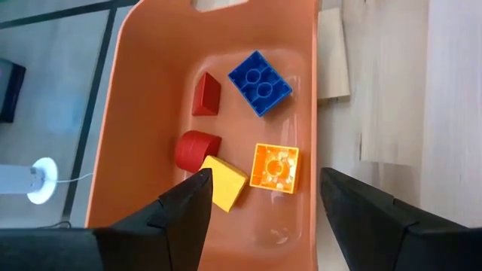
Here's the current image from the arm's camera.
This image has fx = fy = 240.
Should the arm shift up or down, in the image from its camera, to be aimed at the blue square block at pixel (259, 83)?
up
how much sideways and how much vertical for the gripper to target the orange bowl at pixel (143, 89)
(in centimeters) Digits only. Use signs: + is right and up.
-9.2, 2.4
offset fingertips→the yellow block at pixel (224, 181), gripper frame, all three axes
(in centimeters) Digits only. Positive means right and up and forward.
-2.4, -4.0, 6.7
In the approach direction, what's the distance between the fingertips and the orange block at pixel (275, 167)? (in centimeters) Digits only.
6.2
Estimate the distance between the camera and the orange bowl. (in centimeters) Digits only.
19.8
How far in front of the tool tip does the blue square block at pixel (259, 83) sit along the tool axis, ignoring sideways offset? (in centimeters) Digits only.
10.2
